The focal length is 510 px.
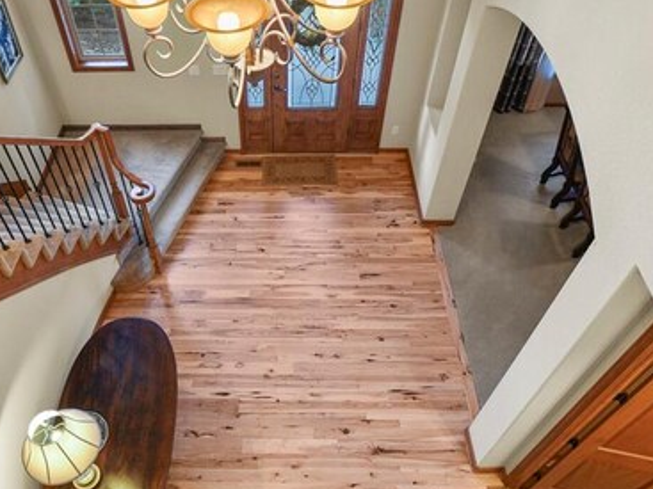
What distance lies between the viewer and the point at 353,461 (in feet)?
11.9

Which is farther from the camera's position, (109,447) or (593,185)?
(109,447)

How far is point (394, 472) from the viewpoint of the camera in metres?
3.59

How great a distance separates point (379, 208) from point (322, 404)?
2.41 m

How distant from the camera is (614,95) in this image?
7.36ft

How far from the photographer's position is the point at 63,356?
3528mm

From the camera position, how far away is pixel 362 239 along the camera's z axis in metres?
5.27

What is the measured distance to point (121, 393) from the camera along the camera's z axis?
124 inches

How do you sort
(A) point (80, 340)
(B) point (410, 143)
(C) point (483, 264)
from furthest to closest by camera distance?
(B) point (410, 143), (C) point (483, 264), (A) point (80, 340)

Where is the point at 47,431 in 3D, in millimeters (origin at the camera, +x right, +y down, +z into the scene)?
(-1371, 916, 2302)

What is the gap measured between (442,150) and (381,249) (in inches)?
41.9

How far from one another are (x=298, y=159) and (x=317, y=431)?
343cm

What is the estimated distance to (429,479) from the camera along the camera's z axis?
3.58 m

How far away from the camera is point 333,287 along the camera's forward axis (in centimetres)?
478

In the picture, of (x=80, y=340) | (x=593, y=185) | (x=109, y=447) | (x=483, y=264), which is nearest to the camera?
(x=593, y=185)

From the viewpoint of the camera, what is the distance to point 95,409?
10.0ft

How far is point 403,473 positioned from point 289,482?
31.3 inches

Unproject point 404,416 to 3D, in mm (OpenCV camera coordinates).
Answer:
(567, 1306, 3903)

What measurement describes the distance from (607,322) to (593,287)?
0.59ft

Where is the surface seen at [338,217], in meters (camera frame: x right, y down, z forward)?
(0.10, -0.27, 5.48)

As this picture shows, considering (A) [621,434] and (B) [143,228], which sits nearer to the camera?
(A) [621,434]

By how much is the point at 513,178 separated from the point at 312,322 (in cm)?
299

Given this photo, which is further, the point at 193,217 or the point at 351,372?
the point at 193,217
